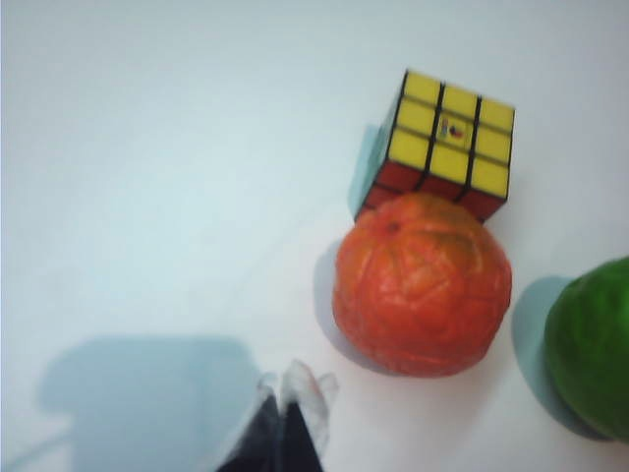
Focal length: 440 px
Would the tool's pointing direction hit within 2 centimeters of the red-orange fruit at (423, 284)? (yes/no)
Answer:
No.
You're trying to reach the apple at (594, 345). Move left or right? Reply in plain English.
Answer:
Relative to my fingers, the apple at (594, 345) is on my right.
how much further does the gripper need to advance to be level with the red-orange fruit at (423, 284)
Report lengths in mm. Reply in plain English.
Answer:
Only counting the approach direction, the red-orange fruit at (423, 284) is forward of the fingertip plane by 65 millimeters.
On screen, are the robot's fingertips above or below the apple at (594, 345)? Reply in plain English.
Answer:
The robot's fingertips appear below the apple at (594, 345) in the camera image.
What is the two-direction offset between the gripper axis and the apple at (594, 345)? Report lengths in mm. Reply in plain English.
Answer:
To center the apple at (594, 345) on the tool axis, the gripper moves 118 millimeters to the right and 47 millimeters down.
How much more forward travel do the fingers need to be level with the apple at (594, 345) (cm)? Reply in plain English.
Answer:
The along-axis distance from the fingertips to the apple at (594, 345) works out to 7.4 centimeters.
